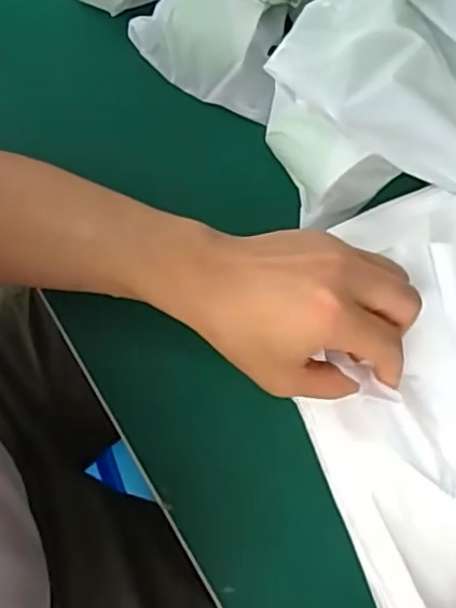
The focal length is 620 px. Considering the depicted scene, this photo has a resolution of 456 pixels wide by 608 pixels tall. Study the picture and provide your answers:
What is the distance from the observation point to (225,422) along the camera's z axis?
44.9 centimetres

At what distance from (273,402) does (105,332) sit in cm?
12.8

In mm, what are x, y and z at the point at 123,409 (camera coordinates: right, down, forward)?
(-76, 71, 447)

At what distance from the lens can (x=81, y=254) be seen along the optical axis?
0.371 meters

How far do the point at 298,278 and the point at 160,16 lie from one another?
234 millimetres

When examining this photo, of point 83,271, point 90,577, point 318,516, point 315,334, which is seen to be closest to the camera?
point 315,334

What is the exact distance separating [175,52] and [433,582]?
38.7 cm

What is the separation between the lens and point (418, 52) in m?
0.365

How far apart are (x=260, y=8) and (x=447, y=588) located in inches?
15.33

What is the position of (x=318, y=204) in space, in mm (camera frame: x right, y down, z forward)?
(61, -73, 440)

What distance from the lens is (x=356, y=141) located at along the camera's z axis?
0.396m

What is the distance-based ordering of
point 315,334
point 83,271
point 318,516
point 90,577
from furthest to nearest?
point 90,577
point 318,516
point 83,271
point 315,334

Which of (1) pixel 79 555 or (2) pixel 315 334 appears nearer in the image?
(2) pixel 315 334

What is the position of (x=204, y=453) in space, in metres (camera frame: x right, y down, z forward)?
(-0.019, 0.098, 0.443)

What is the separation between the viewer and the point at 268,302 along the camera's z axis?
1.130 ft

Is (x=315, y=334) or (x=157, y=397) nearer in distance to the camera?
(x=315, y=334)

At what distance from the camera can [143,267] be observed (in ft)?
1.197

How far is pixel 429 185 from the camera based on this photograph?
18.18 inches

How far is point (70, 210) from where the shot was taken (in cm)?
37.5

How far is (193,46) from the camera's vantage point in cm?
44.1

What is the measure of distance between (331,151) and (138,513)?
0.375m

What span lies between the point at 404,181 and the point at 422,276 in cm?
9.7
